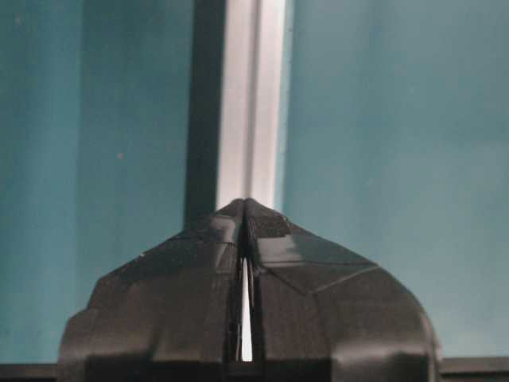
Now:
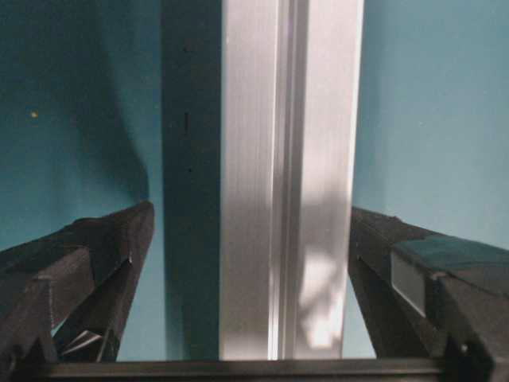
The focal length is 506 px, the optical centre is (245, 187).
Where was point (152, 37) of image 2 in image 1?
[183, 120]
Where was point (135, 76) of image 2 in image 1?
[173, 139]
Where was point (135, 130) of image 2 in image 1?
[171, 167]
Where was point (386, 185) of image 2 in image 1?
[300, 201]
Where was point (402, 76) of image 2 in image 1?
[307, 146]
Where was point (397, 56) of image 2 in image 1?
[305, 136]
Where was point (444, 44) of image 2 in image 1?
[328, 131]
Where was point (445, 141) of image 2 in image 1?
[329, 180]
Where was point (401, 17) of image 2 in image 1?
[307, 118]
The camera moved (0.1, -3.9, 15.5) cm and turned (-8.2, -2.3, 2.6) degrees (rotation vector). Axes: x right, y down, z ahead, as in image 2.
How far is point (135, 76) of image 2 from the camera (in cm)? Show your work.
Same point in image 1: (173, 139)
Lens distortion: small
Without the rotation = (173, 139) rotated by (8.2, 2.3, -2.6) degrees = (188, 68)
Shift in x = 188 - 135 = 53 px
Pixels from centre = 188 - 245 = -57 px
Depth = (focal length * move right - pixels from centre * move ahead) / shift = (506 * 0.1 - (-57) * 15.5) / 53 = (50.6 - (-883.5)) / 53 = 934.1 / 53 = 17.6 cm
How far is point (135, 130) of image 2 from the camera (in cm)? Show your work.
Same point in image 1: (171, 167)
Lens distortion: small
Without the rotation = (171, 167) rotated by (8.2, 2.3, -2.6) degrees = (188, 97)
Shift in x = 188 - 135 = 53 px
Pixels from centre = 188 - 245 = -57 px
Depth = (focal length * move right - pixels from centre * move ahead) / shift = (506 * 0.1 - (-57) * 15.5) / 53 = (50.6 - (-883.5)) / 53 = 934.1 / 53 = 17.6 cm
